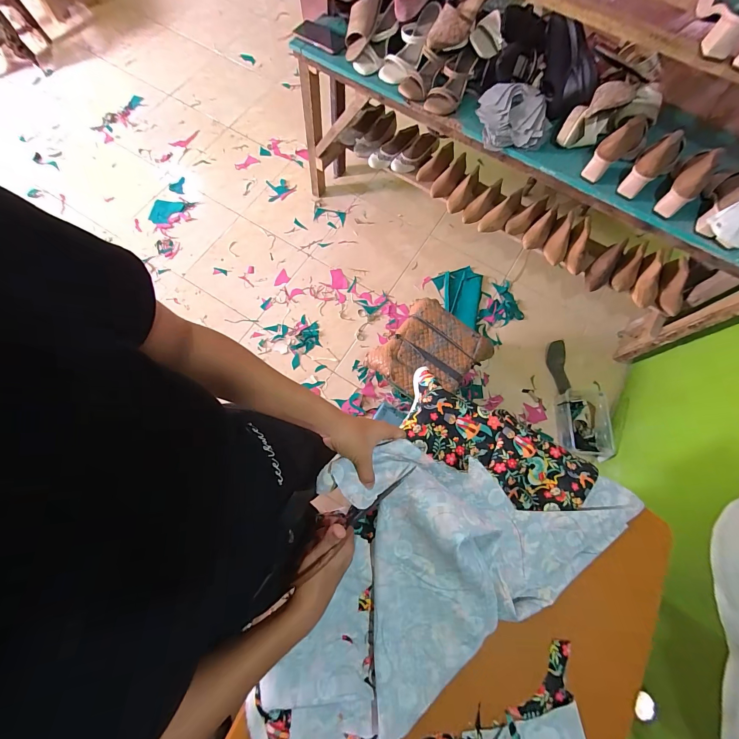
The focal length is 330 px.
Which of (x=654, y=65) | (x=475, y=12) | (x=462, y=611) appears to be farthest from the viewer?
(x=475, y=12)

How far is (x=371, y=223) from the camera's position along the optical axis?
1.608 metres

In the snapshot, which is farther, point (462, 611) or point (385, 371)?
point (385, 371)

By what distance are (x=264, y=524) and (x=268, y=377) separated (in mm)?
197

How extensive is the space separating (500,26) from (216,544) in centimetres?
137.5

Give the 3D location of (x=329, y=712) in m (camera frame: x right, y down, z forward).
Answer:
(-0.056, 0.479, 0.463)

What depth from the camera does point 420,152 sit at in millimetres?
1368

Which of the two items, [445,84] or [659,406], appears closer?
[445,84]

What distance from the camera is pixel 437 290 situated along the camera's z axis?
58.91 inches

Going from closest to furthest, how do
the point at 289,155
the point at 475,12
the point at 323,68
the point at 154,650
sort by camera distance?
the point at 154,650 → the point at 475,12 → the point at 323,68 → the point at 289,155

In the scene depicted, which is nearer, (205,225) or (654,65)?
(654,65)

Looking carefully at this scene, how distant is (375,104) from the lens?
134.6 cm

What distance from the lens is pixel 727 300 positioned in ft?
3.284

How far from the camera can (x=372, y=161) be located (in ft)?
4.490

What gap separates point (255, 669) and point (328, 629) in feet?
0.568

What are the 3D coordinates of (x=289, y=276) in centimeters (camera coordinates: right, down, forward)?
(-36.2, -42.1, 150.7)

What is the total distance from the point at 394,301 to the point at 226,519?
3.922 feet

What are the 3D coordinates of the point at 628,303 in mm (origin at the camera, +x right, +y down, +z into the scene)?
(1146, -292, 1467)

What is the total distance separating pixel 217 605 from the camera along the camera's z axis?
38.1 cm

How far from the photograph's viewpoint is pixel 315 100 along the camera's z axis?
1249 mm

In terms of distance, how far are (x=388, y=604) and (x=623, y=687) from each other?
416mm

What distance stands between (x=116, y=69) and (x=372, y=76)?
1.930m

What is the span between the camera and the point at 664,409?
1136mm
